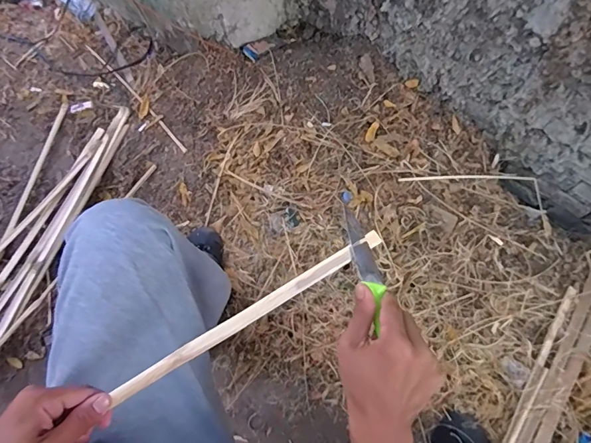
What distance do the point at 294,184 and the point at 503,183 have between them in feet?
1.727

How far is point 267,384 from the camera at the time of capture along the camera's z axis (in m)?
0.827

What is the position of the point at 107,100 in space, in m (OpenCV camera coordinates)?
(-0.501, -0.322, 1.104)

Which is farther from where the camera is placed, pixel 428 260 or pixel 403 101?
pixel 403 101

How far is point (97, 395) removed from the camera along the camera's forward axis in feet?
1.254

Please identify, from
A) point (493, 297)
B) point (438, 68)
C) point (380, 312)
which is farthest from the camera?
point (438, 68)

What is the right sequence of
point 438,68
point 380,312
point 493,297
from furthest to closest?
point 438,68
point 493,297
point 380,312

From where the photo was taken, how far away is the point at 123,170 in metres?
1.018

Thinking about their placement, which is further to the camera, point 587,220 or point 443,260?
point 587,220

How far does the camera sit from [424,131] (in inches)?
38.85

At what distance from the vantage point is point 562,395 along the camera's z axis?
0.765 meters

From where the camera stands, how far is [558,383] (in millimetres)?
774

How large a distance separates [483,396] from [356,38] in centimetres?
85.2

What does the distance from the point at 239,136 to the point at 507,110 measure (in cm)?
60.4

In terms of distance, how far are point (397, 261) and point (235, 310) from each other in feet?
1.186

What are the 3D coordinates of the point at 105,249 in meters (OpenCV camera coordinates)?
(-0.200, 0.029, 0.437)

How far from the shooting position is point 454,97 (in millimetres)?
964

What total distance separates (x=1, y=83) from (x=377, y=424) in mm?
1317

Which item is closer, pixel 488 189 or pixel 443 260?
pixel 443 260

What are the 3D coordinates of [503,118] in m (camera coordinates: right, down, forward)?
(0.461, -0.229, 0.921)

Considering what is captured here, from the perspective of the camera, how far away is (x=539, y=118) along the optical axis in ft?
2.826

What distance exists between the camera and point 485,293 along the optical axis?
0.839 m

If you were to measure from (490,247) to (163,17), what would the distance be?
3.154ft
